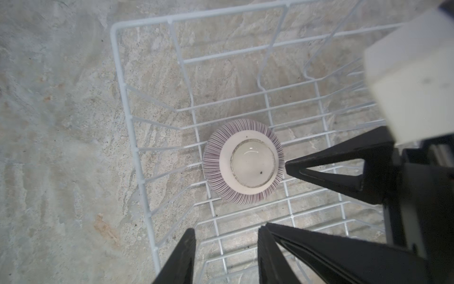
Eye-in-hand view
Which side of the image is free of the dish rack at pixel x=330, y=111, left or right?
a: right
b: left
b

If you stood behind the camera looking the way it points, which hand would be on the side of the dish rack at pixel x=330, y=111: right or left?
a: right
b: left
a

